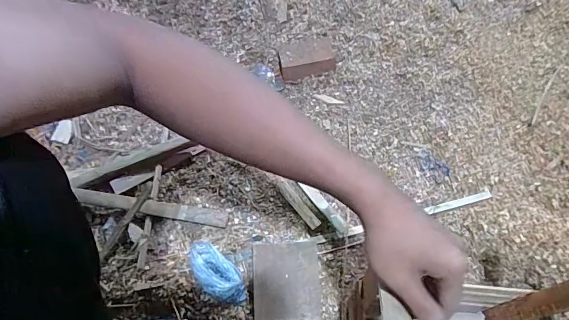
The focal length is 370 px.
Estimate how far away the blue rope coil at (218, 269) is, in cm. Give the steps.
Edge pixels: (190, 248), (244, 302)
Physical size: about 12.0 cm
Apparent size = sqrt((244 - 190)^2 + (302 - 248)^2) = 76 px
Depth = focal length * physical size / apparent size = 370 * 12.0 / 76 = 58.4 cm
